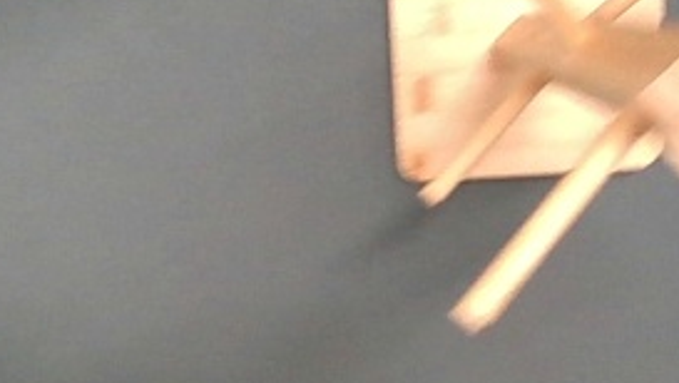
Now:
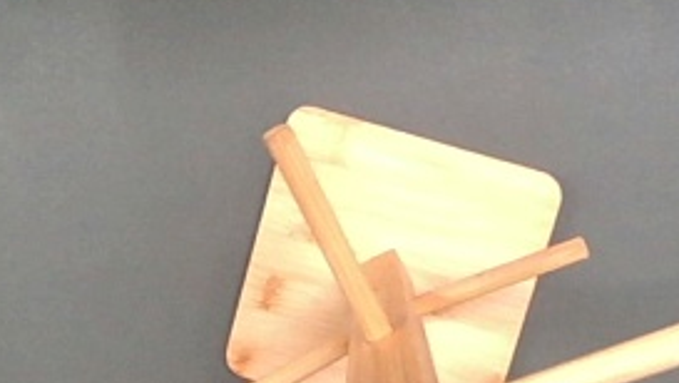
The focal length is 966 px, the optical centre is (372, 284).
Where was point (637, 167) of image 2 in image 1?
out of view
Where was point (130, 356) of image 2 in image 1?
[314, 198]
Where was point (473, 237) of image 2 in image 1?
out of view
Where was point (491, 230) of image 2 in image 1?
out of view
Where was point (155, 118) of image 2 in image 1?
out of view
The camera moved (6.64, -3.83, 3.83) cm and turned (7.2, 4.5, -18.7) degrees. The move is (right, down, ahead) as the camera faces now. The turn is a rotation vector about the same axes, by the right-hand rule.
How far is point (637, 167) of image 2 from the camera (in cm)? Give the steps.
Match in image 1: out of view, so can't triangulate
Depth by eye ≈ 55.7 cm
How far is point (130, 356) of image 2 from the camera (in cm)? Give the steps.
Match in image 1: (314, 198)
Lens distortion: small
With the camera's turn undone = (314, 198) rotated by (-7.2, -4.5, 18.7) degrees = (250, 291)
Shift in x = 250 - 130 = 120 px
Pixels from centre = 250 - 372 = -122 px
Depth = (focal length · move right - pixels from centre · move ahead) / shift = (966 · 6.64 - (-122) · 3.83) / 120 = (6414.24 - (-467.26)) / 120 = 6881.5 / 120 = 57.3 cm
